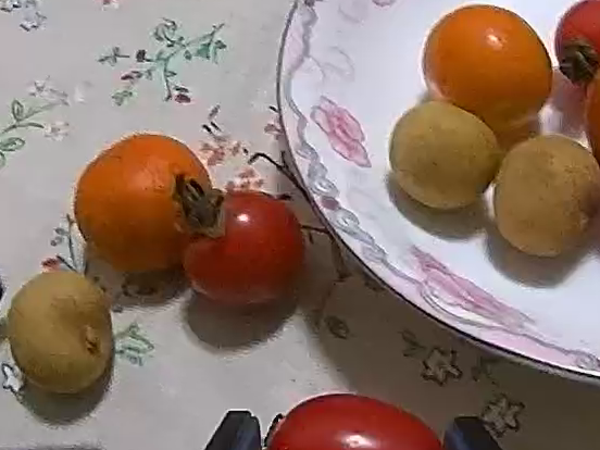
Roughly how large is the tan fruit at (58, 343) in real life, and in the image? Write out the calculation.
Real span ≈ 3.0 cm
Endpoints: (58, 270), (58, 396)
Span in pixels = 396 - 270 = 126 px
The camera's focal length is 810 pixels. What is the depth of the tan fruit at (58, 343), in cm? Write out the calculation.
Distance = focal length × real span / span in pixels = 810 × 3.0 / 126 = 19.3 cm
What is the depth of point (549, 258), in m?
0.183
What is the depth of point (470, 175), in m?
0.179
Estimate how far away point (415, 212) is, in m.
0.191
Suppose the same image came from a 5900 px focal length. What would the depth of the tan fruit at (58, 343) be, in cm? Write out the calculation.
Distance = focal length × real span / span in pixels = 5900 × 3.0 / 126 = 140.5 cm
